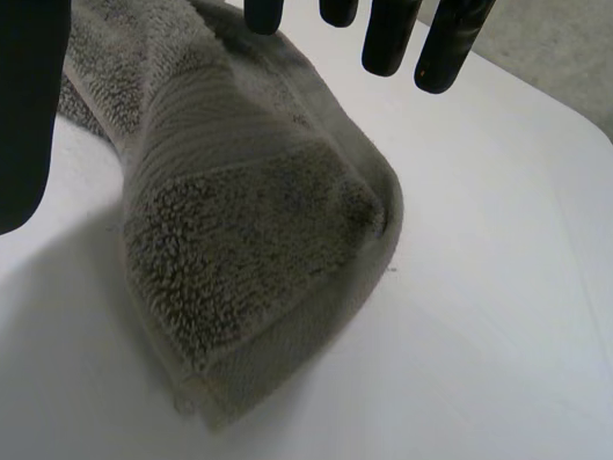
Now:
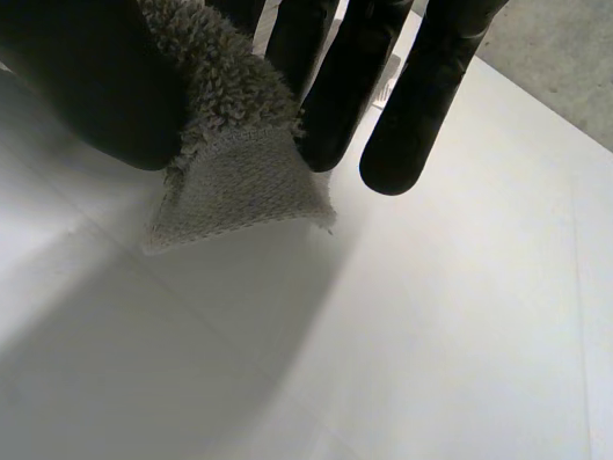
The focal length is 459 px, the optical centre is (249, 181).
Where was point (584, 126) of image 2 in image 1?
[536, 83]
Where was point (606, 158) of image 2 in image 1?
[558, 107]
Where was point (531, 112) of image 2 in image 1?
[490, 74]
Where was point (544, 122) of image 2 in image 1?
[502, 81]
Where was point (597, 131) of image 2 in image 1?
[547, 85]
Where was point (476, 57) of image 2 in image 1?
hidden
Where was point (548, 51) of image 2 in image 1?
[497, 19]
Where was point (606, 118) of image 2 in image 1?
[553, 73]
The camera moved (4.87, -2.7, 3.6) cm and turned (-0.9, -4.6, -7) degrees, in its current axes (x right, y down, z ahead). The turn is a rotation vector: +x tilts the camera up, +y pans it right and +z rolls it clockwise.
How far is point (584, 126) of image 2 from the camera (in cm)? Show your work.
Same point in image 1: (536, 83)
Lens distortion: small
With the camera's turn undone = (536, 83) rotated by (0.9, 4.6, 7) degrees = (602, 110)
Shift in x = 602 − 584 = 18 px
Pixels from centre = 602 − 249 = 353 px
Depth = (focal length × move right − pixels from centre × move ahead) ÷ shift = (459 × 4.87 − 353 × 3.6) ÷ 18 = (2235.33 − 1270.8) ÷ 18 = 964.53 ÷ 18 = 53.6 cm
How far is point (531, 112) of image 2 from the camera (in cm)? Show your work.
Same point in image 1: (490, 74)
Lens distortion: small
With the camera's turn undone = (490, 74) rotated by (0.9, 4.6, 7) degrees = (553, 95)
Shift in x = 553 − 531 = 22 px
Pixels from centre = 553 − 249 = 304 px
Depth = (focal length × move right − pixels from centre × move ahead) ÷ shift = (459 × 4.87 − 304 × 3.6) ÷ 22 = (2235.33 − 1094.4) ÷ 22 = 1140.93 ÷ 22 = 51.9 cm
